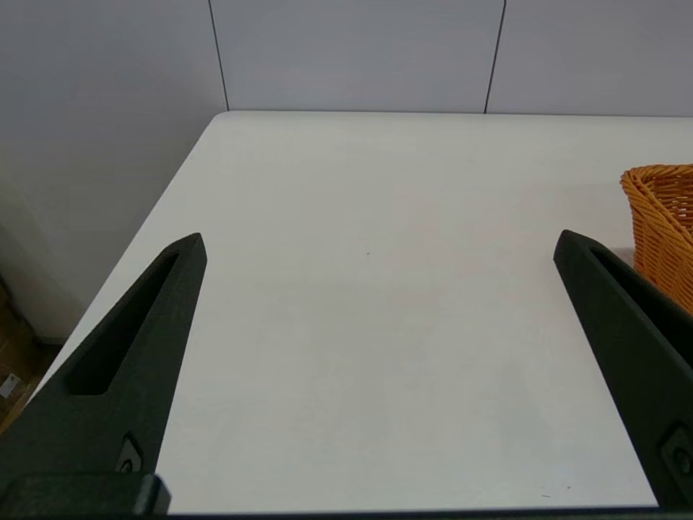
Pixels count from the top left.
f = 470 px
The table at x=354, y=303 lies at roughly 398 mm from the camera.
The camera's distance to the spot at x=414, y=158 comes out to 590 mm.
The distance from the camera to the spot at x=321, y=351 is 360 mm.
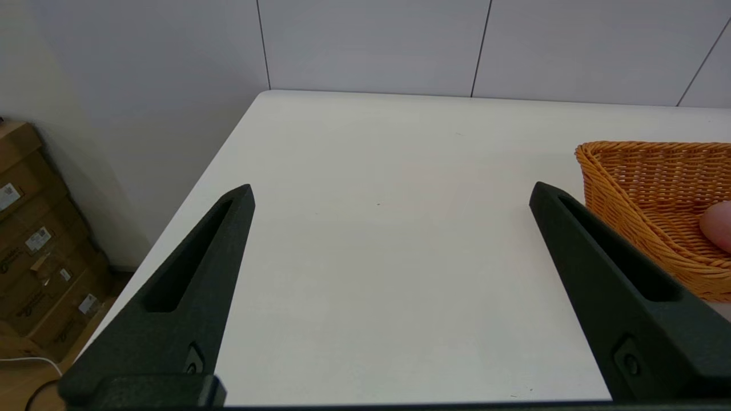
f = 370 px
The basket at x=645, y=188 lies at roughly 428 mm from the camera.
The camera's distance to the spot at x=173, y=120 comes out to 767 mm.
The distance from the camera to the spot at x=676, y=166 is 416 mm.
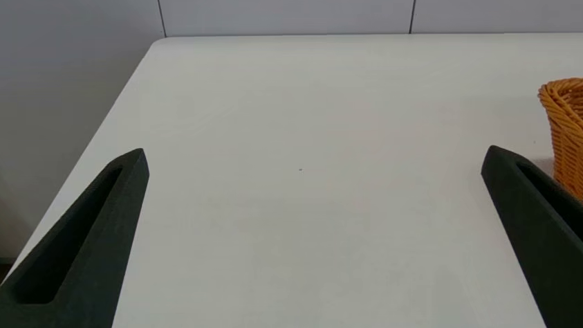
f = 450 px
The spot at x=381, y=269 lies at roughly 357 mm from the camera.
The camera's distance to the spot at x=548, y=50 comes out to 670 mm.
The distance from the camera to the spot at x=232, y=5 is 685 mm.
